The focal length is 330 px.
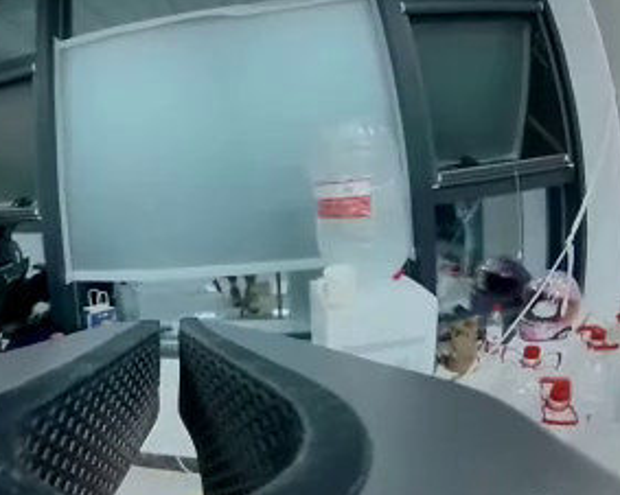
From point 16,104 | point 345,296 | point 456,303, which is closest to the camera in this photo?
point 345,296

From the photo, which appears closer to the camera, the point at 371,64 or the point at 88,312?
the point at 88,312

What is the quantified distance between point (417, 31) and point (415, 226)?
873 mm

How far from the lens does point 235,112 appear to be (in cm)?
136.0

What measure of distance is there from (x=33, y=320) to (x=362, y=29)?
7.226 feet

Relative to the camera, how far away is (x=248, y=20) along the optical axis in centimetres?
128.2

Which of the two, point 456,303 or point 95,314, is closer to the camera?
point 95,314

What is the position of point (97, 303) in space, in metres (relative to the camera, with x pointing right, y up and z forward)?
(-0.913, -0.300, 1.307)

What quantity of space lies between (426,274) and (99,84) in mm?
1719

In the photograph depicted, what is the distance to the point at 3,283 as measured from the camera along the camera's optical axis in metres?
0.770

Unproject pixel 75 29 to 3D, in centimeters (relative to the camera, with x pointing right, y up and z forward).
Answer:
(-115.8, 112.9, 117.1)

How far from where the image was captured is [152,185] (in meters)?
1.357

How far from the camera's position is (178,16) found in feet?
3.935

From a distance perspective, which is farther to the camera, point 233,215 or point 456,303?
point 456,303

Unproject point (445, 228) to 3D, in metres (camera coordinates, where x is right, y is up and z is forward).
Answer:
(0.791, 0.086, 2.054)

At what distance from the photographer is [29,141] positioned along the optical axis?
126.1 cm

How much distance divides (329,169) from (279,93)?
0.676m

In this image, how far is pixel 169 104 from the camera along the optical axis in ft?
4.241

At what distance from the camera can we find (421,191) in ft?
4.787

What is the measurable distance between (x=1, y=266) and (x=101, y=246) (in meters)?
0.600

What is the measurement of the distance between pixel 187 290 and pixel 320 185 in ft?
3.351

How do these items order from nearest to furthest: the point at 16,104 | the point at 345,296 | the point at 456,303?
1. the point at 345,296
2. the point at 16,104
3. the point at 456,303

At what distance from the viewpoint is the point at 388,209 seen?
928mm
